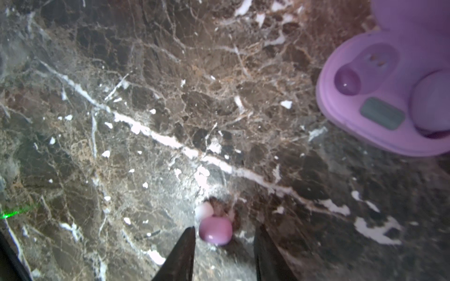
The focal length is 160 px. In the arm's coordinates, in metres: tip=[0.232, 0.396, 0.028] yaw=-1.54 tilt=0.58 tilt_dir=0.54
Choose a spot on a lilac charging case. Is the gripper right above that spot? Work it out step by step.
Lilac charging case: at (383, 87)
Where the gripper would land: (222, 235)
Error right in the picture ≈ 0.075 m
Error up in the picture ≈ 0.073 m
Picture right, in the arm's axes = (cos(yaw), sin(yaw)) = (cos(-1.54), sin(-1.54)) = (0.031, -1.000)
Picture up, in the arm's axes = (-sin(yaw), cos(yaw)) = (1.000, 0.031)
Move = error right × picture right + error up × picture up = 0.075 × (0.031, -1.000) + 0.073 × (1.000, 0.031) = (0.075, -0.073) m
New position = tip + move = (0.232, 0.396) + (0.075, -0.073) = (0.307, 0.323) m
Distance to move = √(0.075² + (-0.073)²) = 0.105 m
Lined up (within 0.02 m)? 0.105 ≥ 0.02, so no
